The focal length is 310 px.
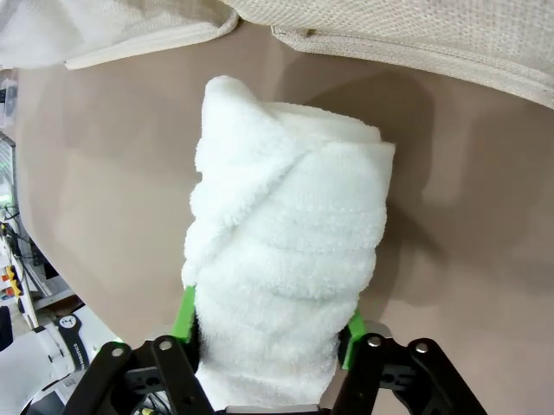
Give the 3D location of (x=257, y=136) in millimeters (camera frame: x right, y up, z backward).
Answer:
(-6, 24, -94)

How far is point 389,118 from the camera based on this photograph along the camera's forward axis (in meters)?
0.135

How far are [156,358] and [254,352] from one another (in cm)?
3.4

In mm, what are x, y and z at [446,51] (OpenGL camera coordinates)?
(69, 66, -104)

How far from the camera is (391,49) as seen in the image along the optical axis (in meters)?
0.116

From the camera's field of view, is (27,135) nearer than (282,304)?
No

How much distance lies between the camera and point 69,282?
39.3 cm

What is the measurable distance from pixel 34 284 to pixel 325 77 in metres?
1.812

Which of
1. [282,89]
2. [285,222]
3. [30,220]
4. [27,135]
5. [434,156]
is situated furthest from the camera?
[30,220]

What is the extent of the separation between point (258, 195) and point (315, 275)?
3.0cm

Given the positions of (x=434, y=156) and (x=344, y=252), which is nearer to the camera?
(x=344, y=252)

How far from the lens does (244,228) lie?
9.9cm

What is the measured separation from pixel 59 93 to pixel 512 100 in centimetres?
43.9

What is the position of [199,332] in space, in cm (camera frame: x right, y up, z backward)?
(-2.9, -4.4, -11.0)

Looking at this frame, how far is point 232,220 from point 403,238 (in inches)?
3.43

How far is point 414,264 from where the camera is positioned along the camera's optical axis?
0.143 metres

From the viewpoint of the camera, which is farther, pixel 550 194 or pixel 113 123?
pixel 113 123

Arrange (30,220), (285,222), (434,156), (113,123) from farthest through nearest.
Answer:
1. (30,220)
2. (113,123)
3. (434,156)
4. (285,222)

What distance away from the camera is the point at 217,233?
10.2 centimetres

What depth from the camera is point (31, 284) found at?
1307 mm

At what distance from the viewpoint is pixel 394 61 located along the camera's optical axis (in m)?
0.122

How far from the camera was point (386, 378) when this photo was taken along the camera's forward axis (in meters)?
0.094

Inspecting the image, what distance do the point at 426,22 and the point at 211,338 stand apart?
0.409 feet
